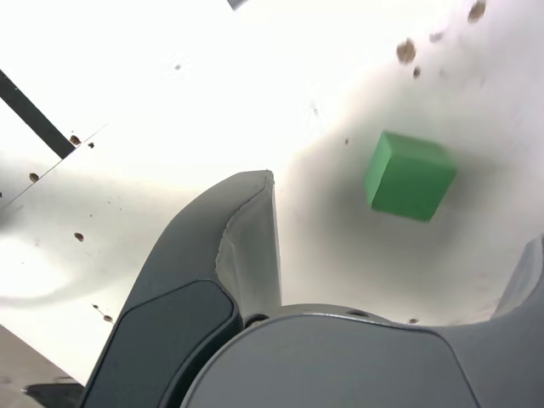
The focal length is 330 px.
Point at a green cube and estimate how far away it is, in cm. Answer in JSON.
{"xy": [409, 176], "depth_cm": 19.7}
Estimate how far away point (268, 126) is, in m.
0.235
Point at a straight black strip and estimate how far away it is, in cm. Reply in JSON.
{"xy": [35, 116], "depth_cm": 26.0}
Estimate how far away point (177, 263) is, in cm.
8.1
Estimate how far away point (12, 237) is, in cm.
33.7
